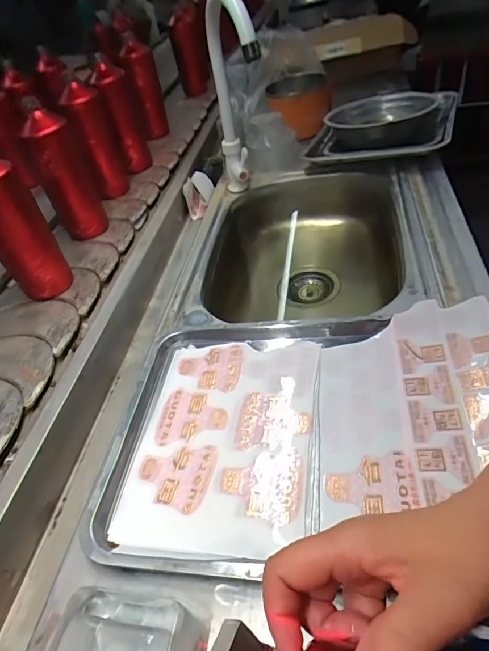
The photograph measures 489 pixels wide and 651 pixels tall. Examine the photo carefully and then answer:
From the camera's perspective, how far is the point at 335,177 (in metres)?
0.859

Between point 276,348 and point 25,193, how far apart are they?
1.305ft

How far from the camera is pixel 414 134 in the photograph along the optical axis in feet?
2.829

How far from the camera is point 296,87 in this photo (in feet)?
3.506

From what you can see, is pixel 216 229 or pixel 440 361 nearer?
pixel 440 361

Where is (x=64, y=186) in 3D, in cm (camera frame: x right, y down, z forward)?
(-29.3, -22.6, 70.5)

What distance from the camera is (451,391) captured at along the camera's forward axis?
41.5cm

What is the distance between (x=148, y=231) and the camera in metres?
0.719

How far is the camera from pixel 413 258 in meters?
0.582

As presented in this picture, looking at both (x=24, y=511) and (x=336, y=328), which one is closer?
(x=24, y=511)

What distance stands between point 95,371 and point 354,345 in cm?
31.4

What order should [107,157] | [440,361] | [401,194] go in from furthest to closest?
[107,157] > [401,194] > [440,361]

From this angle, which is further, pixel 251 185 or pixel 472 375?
pixel 251 185

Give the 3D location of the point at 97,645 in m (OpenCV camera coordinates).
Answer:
(-0.098, 0.215, 0.275)

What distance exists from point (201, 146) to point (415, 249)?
60.2cm

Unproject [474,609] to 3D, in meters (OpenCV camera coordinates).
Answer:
(0.092, 0.113, 0.164)

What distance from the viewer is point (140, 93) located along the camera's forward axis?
104.2 centimetres

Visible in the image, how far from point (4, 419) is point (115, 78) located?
734 mm

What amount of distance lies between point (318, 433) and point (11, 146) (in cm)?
94.6

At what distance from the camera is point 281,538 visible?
341 mm

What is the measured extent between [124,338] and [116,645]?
40.1 centimetres

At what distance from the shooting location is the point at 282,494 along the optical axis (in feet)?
1.220

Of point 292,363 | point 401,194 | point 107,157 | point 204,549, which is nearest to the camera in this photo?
point 204,549
